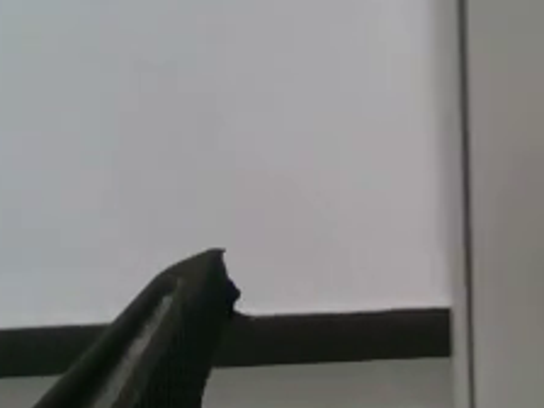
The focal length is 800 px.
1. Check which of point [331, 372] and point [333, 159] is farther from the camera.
point [331, 372]
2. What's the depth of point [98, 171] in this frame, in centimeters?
86.3
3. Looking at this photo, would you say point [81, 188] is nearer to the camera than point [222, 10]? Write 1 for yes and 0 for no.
0
